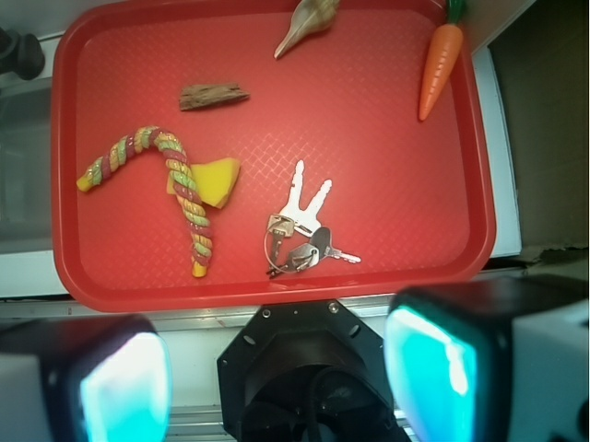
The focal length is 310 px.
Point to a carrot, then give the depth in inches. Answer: (440, 67), 11.5 inches
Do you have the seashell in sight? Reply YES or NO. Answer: YES
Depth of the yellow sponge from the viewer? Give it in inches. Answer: 11.0
